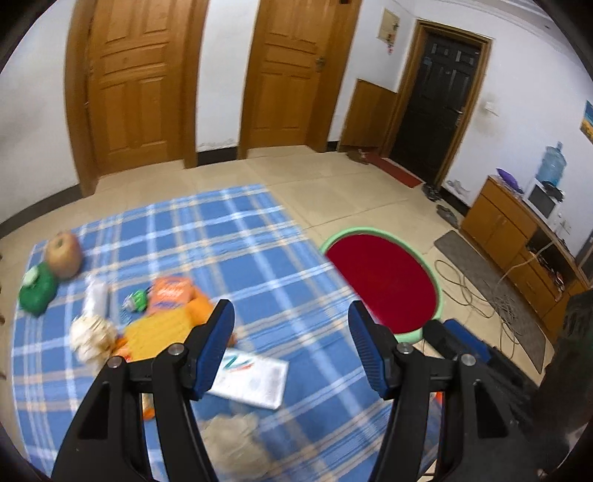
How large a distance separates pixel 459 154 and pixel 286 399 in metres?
2.622

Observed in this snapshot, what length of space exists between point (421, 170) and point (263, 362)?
9.350 ft

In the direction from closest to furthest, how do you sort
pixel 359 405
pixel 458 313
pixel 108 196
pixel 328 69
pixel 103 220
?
1. pixel 359 405
2. pixel 103 220
3. pixel 458 313
4. pixel 108 196
5. pixel 328 69

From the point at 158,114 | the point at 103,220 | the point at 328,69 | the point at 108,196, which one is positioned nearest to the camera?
the point at 103,220

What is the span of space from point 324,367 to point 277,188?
1455mm

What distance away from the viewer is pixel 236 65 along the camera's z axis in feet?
3.999

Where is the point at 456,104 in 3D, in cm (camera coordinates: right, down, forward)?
(178.6, -154.2, 165.1)

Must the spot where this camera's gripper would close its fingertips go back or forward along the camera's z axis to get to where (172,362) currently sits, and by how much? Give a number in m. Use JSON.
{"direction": "back", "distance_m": 0.066}

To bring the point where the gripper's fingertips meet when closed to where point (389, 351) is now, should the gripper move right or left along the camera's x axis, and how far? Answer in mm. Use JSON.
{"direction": "right", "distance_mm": 36}

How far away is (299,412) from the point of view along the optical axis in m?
0.182

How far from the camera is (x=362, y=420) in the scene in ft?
0.589

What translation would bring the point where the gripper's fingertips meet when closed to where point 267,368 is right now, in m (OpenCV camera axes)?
(-0.025, 0.084, 0.065)

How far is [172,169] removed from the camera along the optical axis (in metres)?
1.546

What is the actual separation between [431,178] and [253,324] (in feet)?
9.018

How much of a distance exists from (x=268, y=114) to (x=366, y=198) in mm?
1195

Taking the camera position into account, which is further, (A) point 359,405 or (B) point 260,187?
(B) point 260,187

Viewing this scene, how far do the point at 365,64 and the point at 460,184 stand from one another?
1.604 metres

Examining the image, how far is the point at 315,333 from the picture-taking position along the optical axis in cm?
25.4

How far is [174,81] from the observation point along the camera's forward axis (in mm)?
1197

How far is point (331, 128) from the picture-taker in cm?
213.2

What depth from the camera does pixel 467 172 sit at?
5.835ft

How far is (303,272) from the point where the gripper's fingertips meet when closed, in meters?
0.190

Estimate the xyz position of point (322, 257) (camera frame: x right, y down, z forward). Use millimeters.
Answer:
(44, 19, 349)

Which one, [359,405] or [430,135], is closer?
[359,405]

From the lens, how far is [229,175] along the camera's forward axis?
160.2cm

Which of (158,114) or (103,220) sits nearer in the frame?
(103,220)

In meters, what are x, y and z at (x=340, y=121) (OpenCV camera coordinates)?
(0.492, -1.302, 2.125)
